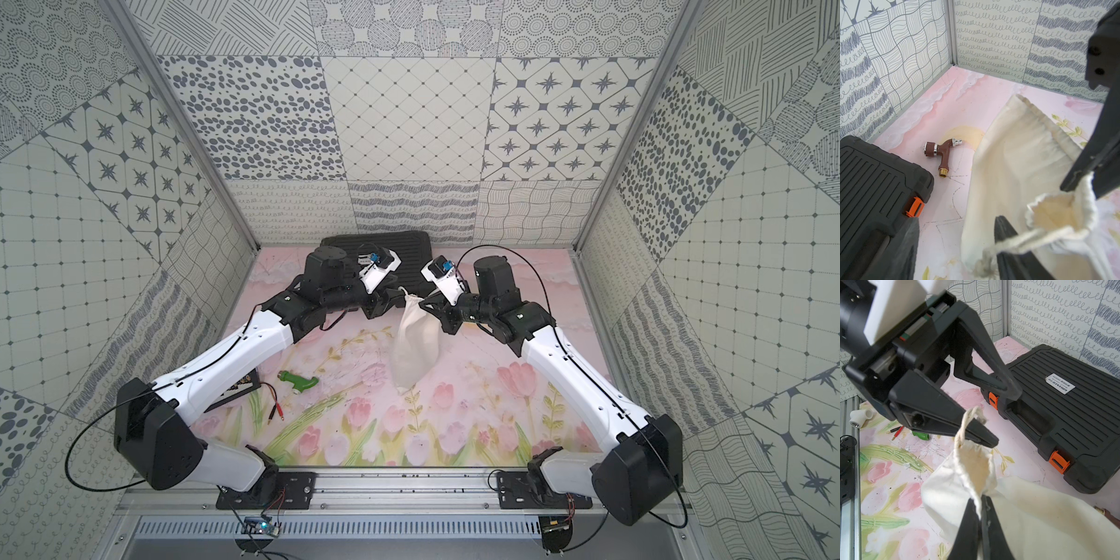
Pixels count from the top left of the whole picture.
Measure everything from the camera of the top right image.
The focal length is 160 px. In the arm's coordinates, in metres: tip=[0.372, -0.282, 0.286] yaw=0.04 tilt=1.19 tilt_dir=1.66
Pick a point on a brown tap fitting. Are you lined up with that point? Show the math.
Brown tap fitting: at (944, 152)
Spot straight below the gripper: (975, 263)
Error right in the image ≈ -0.066 m
Error up in the image ≈ 0.226 m
Image right, in the arm's axes = (cos(yaw), sin(yaw)) = (cos(0.04), sin(0.04)) = (0.999, 0.040)
Image up, in the arm's axes = (-sin(yaw), cos(yaw)) = (-0.040, 0.999)
Move = error right * image right + error up * image up = -0.066 * (0.999, 0.040) + 0.226 * (-0.040, 0.999) = (-0.075, 0.223) m
Target = tip + move = (0.372, -0.282) + (-0.075, 0.223) = (0.297, -0.059) m
Distance to move = sqrt((-0.075)^2 + 0.223^2) = 0.235 m
Lined up (within 0.02 m)? 0.235 >= 0.02, so no
